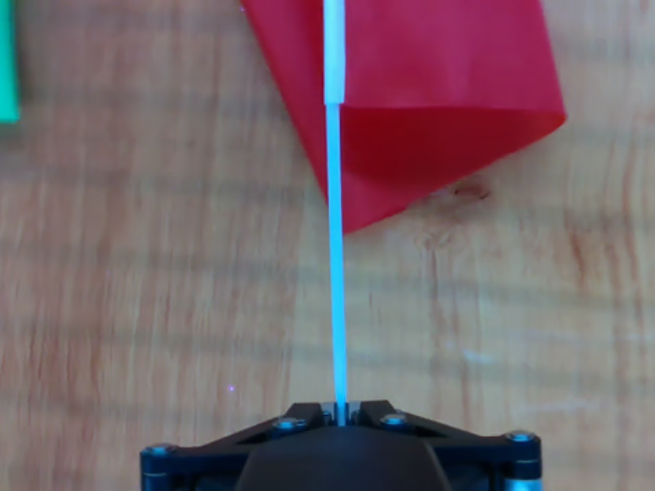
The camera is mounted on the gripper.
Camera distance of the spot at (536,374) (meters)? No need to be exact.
I'd say 0.30 m.

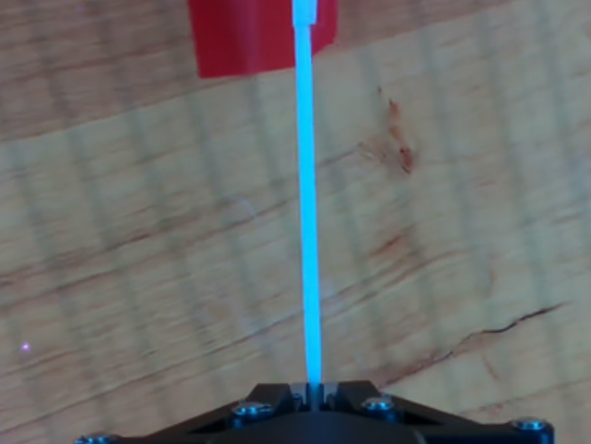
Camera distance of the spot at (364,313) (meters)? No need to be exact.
I'd say 0.52 m.

